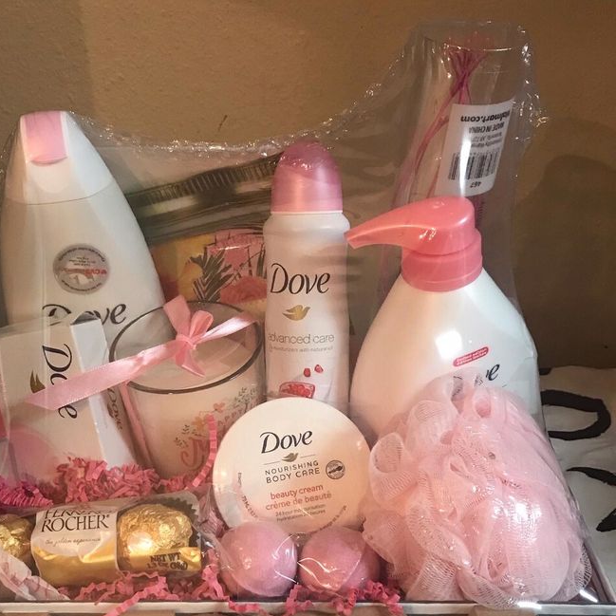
**Question:** Estimate how far from the lens the pink ribbon bow is. (in cm) Reply in plain English.
**Answer:** 71.1 cm from the camera.

**Question:** Depth to the dove beauty cream jar, please. (in cm) Reply in plain English.
**Answer:** About 68.3 cm.

**Question:** Can you estimate how far the pink pump dispenser at pixel 437,317 is from the dove beauty cream jar at pixel 292,466, in cm? Reply in plain English.
**Answer:** Estimated: 11.9 cm.

**Question:** Estimate the real-world distance between the pink ribbon bow at pixel 146,358 and the pink bath pouf at pixel 474,502. (in cm) Reply in plain English.
**Answer:** Roughly 22.0 cm in a straight line.

